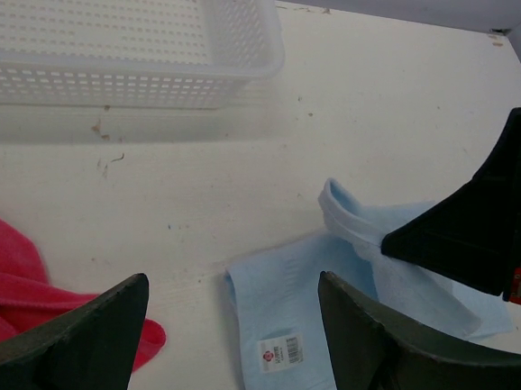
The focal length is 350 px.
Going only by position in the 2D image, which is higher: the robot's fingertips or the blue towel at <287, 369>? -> the robot's fingertips
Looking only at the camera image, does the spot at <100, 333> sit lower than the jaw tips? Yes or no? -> yes
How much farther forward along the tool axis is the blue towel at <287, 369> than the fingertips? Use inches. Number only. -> 1.5
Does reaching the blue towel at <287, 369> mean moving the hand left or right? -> right
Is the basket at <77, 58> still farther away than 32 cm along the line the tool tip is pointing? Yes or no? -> no
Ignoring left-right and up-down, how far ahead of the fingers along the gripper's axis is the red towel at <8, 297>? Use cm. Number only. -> 5.1
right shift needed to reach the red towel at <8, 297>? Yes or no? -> no
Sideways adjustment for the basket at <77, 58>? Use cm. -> left by 12.9
